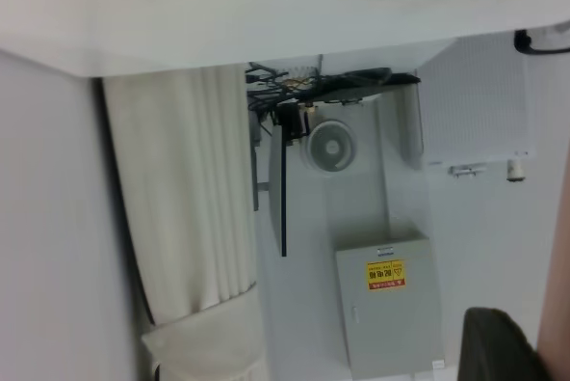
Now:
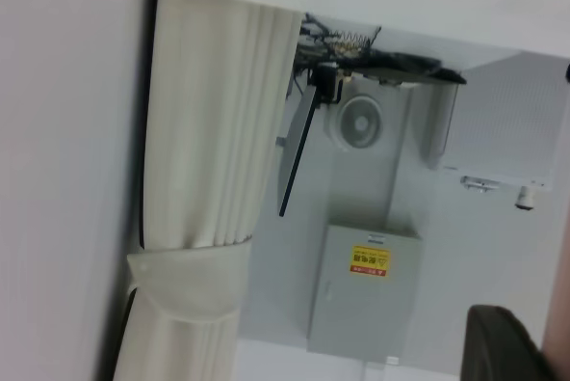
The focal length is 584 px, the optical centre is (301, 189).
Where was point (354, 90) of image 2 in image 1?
[321, 117]
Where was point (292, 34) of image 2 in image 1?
[238, 85]
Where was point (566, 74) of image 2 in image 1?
[515, 45]
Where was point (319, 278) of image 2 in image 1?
[341, 306]
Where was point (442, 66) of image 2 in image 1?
[392, 72]
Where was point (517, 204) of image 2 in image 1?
[508, 178]
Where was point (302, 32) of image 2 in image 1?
[251, 80]
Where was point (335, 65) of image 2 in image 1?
[295, 100]
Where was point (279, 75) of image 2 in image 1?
[237, 126]
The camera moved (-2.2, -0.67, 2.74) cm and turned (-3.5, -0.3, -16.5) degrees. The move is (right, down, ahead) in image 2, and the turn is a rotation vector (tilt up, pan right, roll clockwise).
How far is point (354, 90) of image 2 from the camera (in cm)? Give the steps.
In image 1: (321, 117)
Lens distortion: small
Without the rotation = (321, 117) rotated by (3.5, 0.3, 16.5) degrees = (349, 90)
Parallax in x = 349 - 354 = -5 px, too small to triangulate
Depth by eye ~ 283.1 cm
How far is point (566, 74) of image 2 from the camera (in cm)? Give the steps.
In image 1: (515, 45)
Lens distortion: small
Without the rotation = (515, 45) rotated by (3.5, 0.3, 16.5) degrees = (559, 75)
Parallax in x = 559 - 566 = -7 px, too small to triangulate
Depth by eye ~ 284.3 cm
